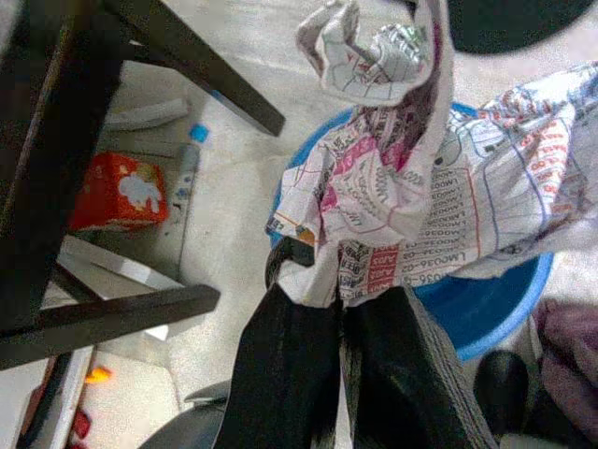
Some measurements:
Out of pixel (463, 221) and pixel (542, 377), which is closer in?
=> pixel (463, 221)
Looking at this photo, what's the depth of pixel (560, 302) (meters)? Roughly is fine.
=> 0.54
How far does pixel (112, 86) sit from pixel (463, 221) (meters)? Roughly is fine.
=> 0.37
